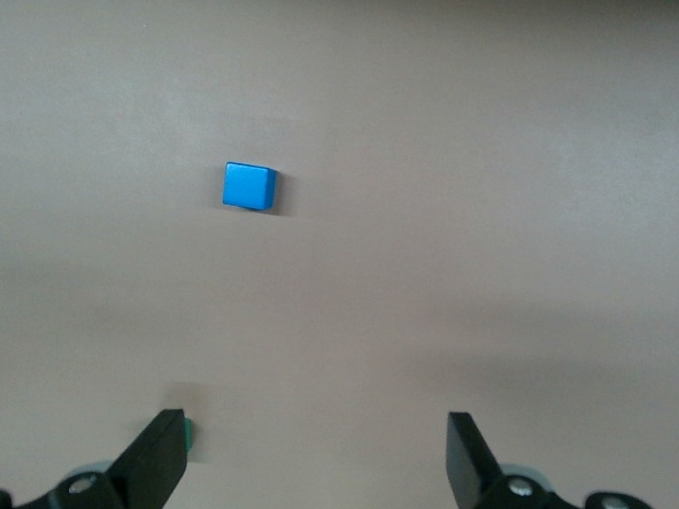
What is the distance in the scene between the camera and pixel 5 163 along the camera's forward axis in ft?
1.88

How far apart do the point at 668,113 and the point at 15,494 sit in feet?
3.31

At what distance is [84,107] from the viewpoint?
559 millimetres

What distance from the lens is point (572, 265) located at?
1.828 feet

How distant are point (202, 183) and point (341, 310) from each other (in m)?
0.24

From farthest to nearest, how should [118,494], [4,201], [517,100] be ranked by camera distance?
[4,201], [517,100], [118,494]

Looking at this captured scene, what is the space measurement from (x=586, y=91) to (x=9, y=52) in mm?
703

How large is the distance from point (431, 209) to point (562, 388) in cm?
29.9

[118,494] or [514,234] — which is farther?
[514,234]

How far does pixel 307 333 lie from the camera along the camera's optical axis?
1.922ft

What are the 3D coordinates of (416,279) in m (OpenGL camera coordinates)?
(0.099, -0.033, -0.569)

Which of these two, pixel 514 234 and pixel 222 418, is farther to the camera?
pixel 222 418

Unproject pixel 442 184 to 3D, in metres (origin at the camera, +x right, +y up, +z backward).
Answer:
(0.129, 0.087, -0.551)

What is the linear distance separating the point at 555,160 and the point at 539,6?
180 millimetres

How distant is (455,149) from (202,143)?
12.32 inches

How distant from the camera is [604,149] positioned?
1.758ft

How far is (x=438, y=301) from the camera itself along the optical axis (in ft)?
1.88

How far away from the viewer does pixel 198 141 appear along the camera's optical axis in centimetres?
55.8

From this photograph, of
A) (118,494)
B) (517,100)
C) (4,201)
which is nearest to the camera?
(118,494)

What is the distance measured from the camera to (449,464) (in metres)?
0.15

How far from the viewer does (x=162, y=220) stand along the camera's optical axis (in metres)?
0.57

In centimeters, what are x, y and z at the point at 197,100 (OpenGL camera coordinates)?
(-17.5, 18.9, -55.1)
